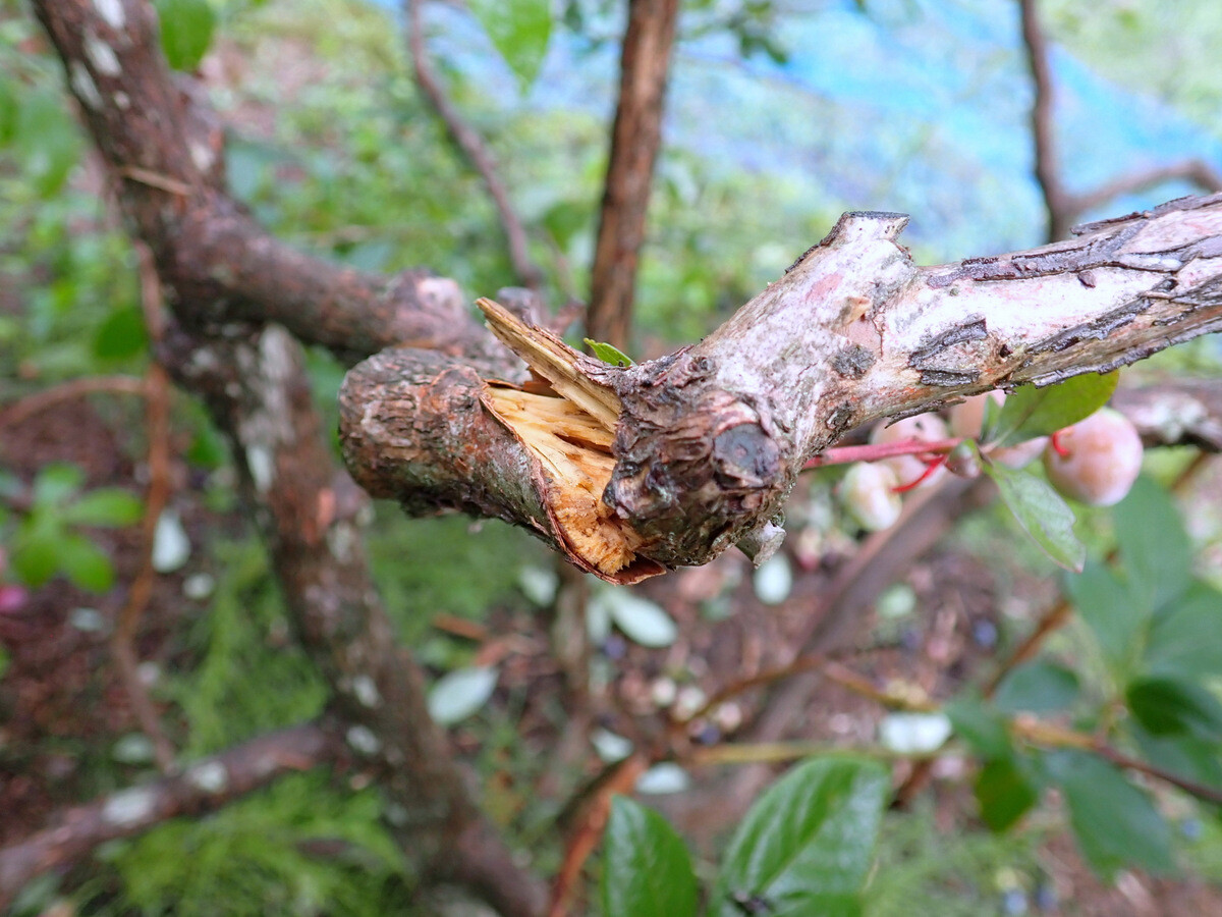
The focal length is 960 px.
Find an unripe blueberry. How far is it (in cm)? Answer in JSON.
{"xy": [1096, 459], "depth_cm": 12.5}
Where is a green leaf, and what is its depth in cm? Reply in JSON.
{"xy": [1153, 543], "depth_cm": 22.1}
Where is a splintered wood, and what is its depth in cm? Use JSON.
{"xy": [566, 439], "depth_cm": 10.2}
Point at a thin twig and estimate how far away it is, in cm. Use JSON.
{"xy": [151, 521], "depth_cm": 25.6}
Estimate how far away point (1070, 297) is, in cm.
9.8
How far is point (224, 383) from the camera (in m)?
0.189
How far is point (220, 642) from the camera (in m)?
0.345
